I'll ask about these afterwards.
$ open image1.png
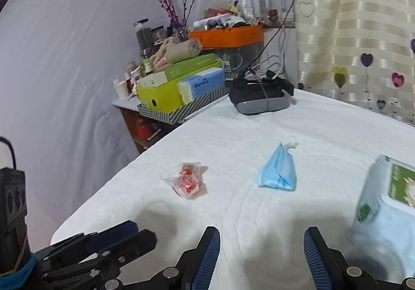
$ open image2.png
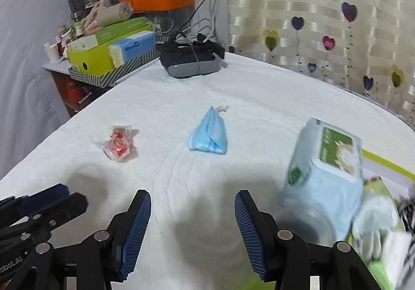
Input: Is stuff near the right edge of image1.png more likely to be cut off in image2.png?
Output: No.
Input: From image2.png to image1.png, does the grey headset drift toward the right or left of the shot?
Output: Right.
